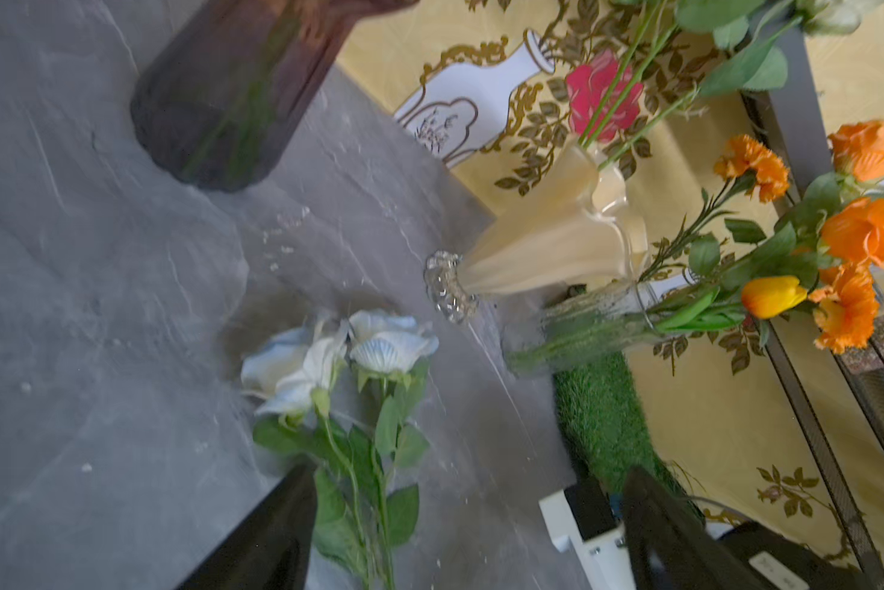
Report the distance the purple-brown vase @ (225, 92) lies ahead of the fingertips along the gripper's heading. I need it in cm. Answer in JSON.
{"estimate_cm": 21.4}
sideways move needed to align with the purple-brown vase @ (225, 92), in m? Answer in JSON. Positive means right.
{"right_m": -0.153}
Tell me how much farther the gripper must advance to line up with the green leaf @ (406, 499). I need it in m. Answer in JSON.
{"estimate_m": 0.160}
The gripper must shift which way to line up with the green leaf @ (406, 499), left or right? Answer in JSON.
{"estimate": "left"}
